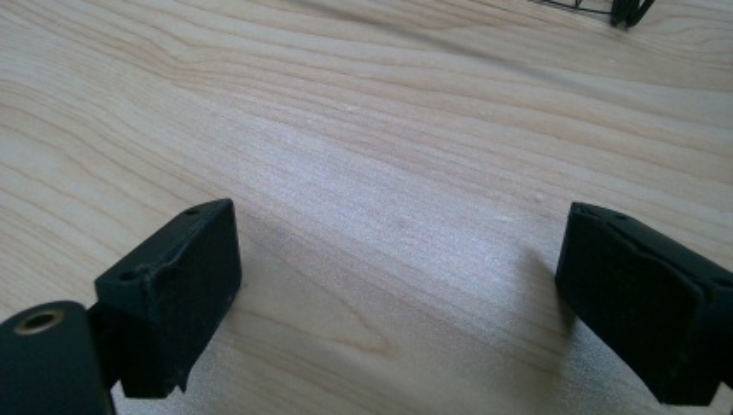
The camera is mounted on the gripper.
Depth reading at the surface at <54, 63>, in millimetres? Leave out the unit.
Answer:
136
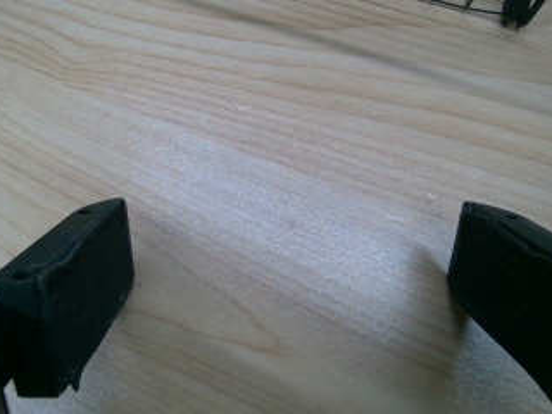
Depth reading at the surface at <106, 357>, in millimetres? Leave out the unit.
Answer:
90
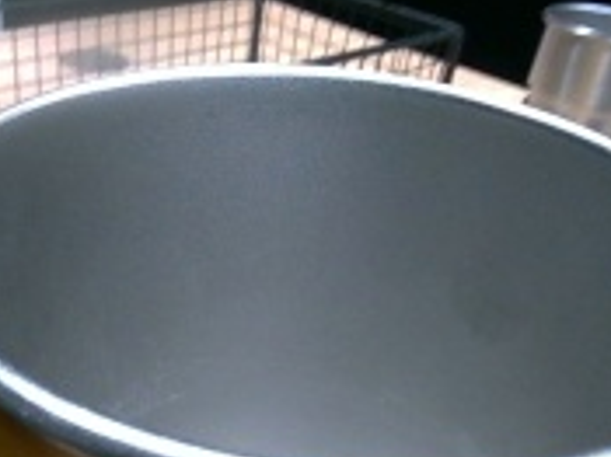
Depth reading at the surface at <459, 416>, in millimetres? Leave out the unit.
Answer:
114
